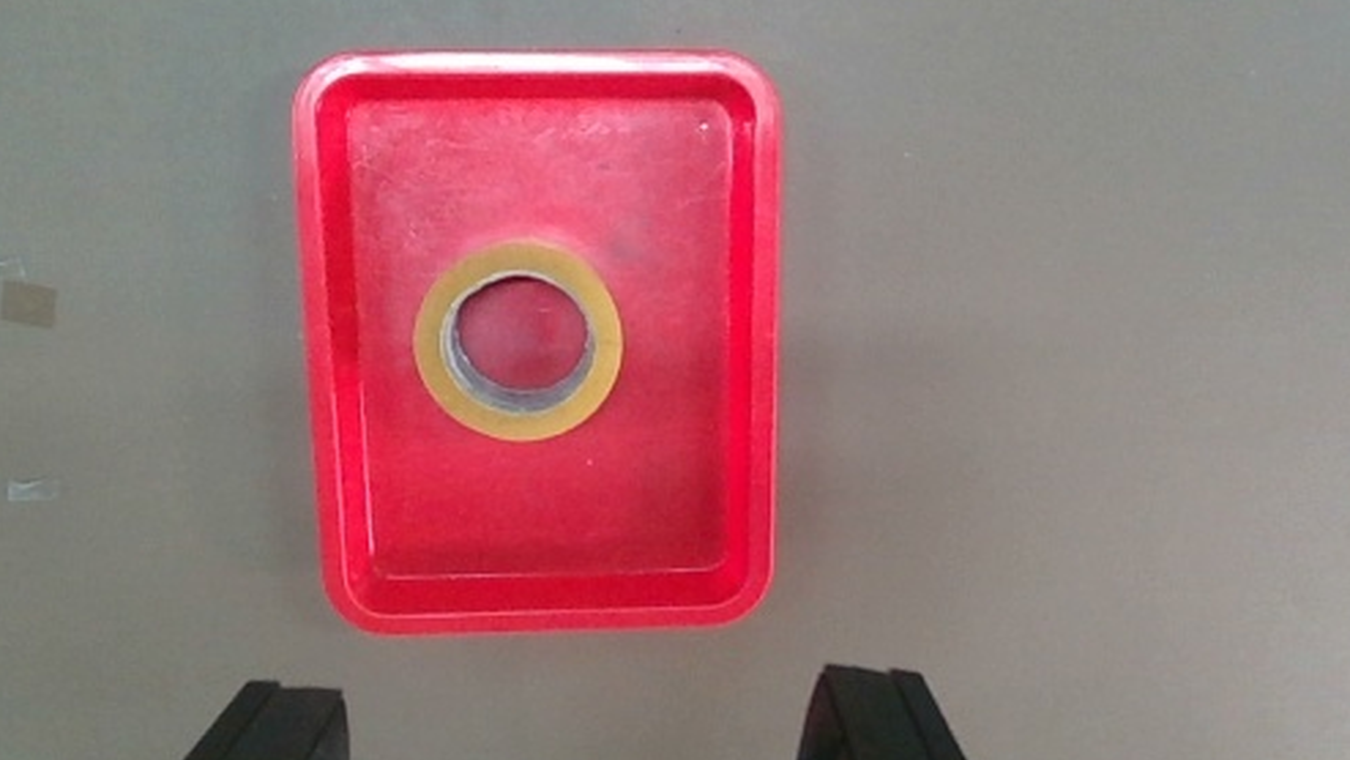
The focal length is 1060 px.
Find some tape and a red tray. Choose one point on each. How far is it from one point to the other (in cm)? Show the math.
Tape: pixel (498, 411), depth ≈ 60.0 cm
Red tray: pixel (542, 228), depth ≈ 61.2 cm
Gap across the image ≈ 10.8 cm
Depth gap = 61.2 - 60.0 = 1.2 cm
Straight-line distance = √(gap across the image² + depth gap²) = √(10.8² + 1.2²) = 10.9 cm
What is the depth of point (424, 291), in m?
0.615
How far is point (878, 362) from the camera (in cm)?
63.9
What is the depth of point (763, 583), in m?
0.636
